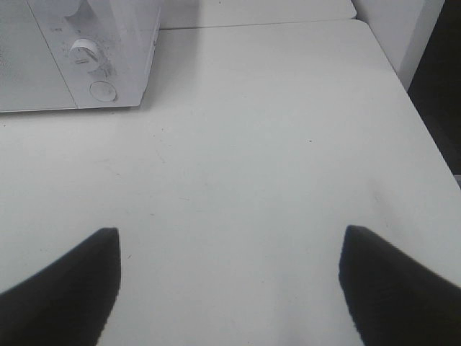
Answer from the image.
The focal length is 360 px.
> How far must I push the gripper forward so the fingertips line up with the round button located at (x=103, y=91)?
40.8 centimeters.
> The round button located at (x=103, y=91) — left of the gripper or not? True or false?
True.
